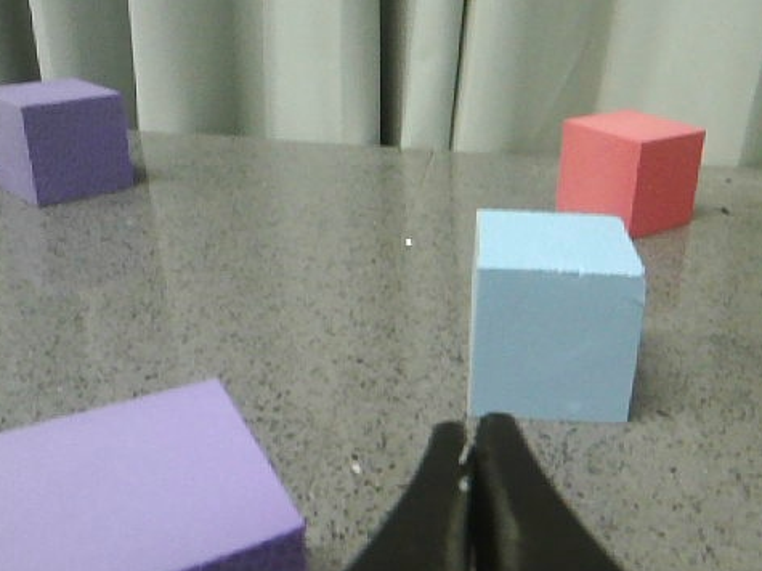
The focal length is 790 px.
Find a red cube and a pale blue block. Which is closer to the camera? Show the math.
Red cube: at (631, 164), depth: about 45.1 cm
Pale blue block: at (560, 289), depth: about 27.3 cm
Depths: 27.3 < 45.1
Answer: pale blue block
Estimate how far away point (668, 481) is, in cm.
26.4
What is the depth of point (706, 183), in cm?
58.0
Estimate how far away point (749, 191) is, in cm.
56.8
